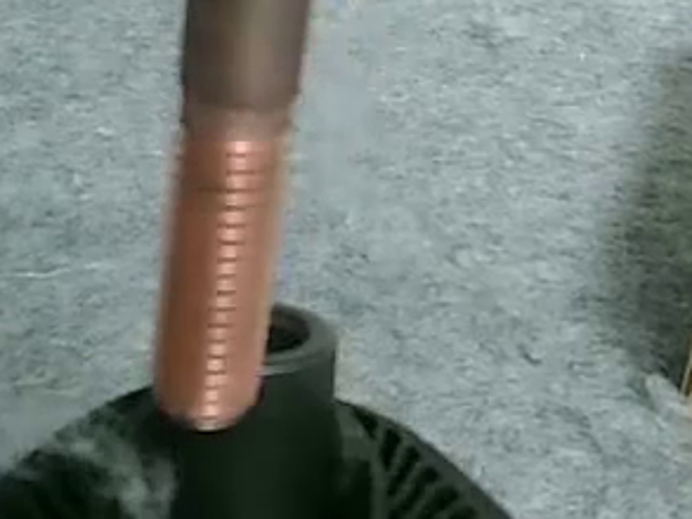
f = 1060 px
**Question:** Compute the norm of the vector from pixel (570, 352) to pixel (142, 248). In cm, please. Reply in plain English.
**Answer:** The vector from pixel (570, 352) to pixel (142, 248) has a length of 12.4 centimetres.

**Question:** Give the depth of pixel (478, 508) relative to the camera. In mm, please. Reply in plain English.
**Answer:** The depth of pixel (478, 508) is 107 millimetres.

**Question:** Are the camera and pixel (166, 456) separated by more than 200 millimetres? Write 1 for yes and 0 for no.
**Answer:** 0

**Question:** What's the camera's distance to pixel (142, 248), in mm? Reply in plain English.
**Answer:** From where the picture was taken, pixel (142, 248) is about 307 millimetres away.

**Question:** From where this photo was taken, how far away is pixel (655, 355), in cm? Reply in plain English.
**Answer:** The z-distance from the camera to pixel (655, 355) is 29.1 centimetres.

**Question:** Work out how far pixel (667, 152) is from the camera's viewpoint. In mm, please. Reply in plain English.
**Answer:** Seen from the camera, pixel (667, 152) lies at a depth of 369 millimetres.

